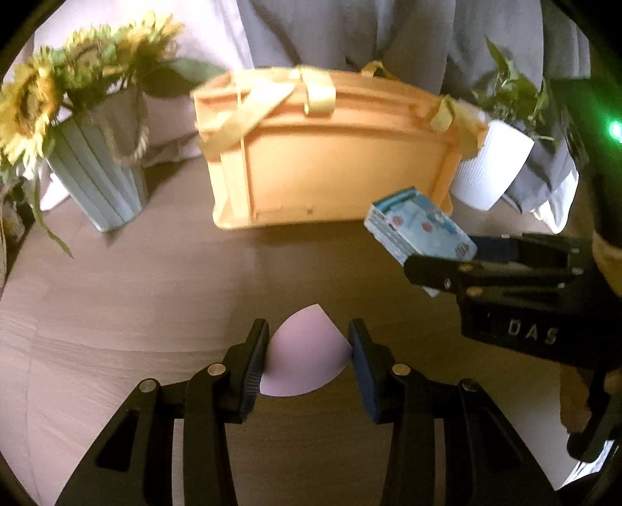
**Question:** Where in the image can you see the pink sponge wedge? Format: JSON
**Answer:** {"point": [305, 352]}

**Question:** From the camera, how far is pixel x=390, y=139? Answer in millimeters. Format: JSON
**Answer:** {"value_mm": 187}

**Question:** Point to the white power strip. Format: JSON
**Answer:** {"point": null}

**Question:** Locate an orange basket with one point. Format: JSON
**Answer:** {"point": [331, 164]}

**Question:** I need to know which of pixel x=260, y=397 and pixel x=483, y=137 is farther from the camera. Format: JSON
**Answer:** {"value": "pixel x=483, y=137"}

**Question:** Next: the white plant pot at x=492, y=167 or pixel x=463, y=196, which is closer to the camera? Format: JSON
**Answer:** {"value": "white plant pot at x=492, y=167"}

